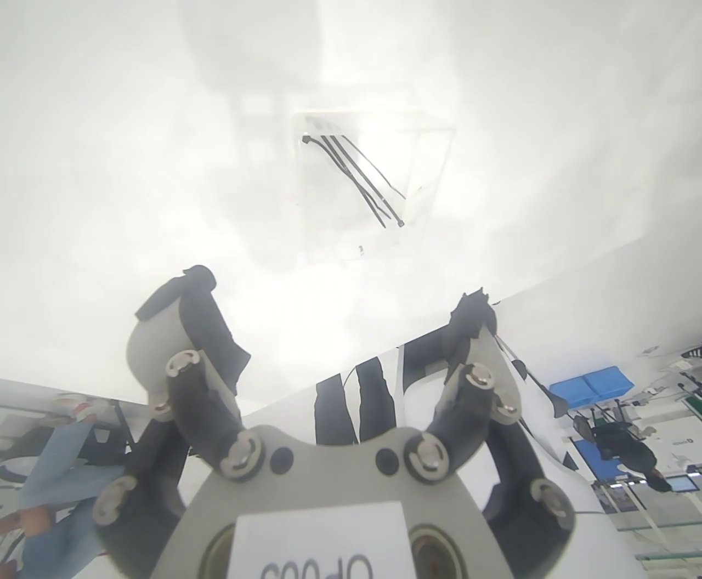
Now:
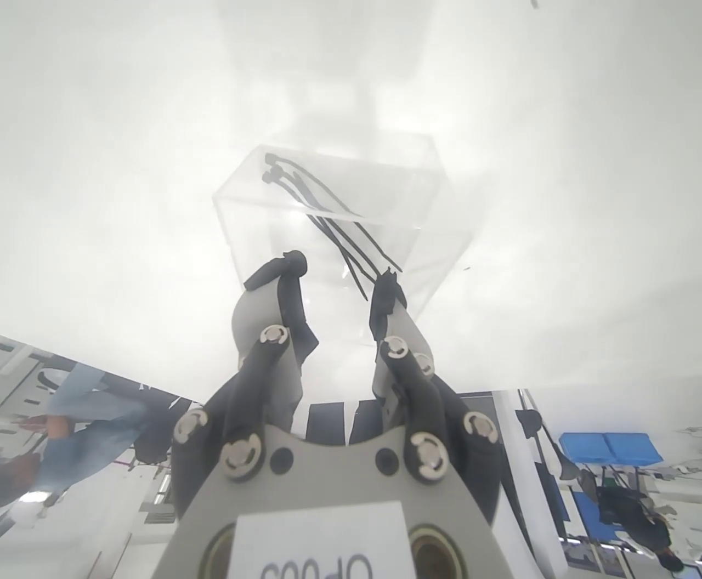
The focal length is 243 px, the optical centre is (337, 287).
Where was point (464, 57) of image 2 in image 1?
[383, 19]
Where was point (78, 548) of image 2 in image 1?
out of view
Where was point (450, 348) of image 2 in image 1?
[427, 273]
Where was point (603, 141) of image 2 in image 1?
[479, 65]
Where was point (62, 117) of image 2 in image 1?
[95, 105]
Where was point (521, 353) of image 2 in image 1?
[481, 263]
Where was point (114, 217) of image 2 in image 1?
[132, 195]
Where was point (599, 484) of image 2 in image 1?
[592, 426]
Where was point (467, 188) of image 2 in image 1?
[406, 116]
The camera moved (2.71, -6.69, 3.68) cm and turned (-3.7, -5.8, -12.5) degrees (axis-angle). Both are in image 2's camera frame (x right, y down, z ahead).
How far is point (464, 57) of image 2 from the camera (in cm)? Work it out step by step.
Same point in image 1: (383, 19)
Lens distortion: small
With the camera's turn undone = (383, 19) rotated by (3.7, 5.8, 12.5) degrees = (480, -9)
Shift in y = -9 - 57 = -66 px
Pixels from centre = -9 - 287 = -296 px
Depth = (focal length × move down - pixels from centre × move ahead) / shift = (243 × (-6.69) - (-296) × 3.68) / (-66) = (-1625.67 - (-1089.28)) / (-66) = -536.39 / (-66) = 8.1 cm
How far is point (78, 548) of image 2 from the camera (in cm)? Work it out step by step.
Same point in image 1: out of view, so can't triangulate
Estimated depth ≈ 360.3 cm
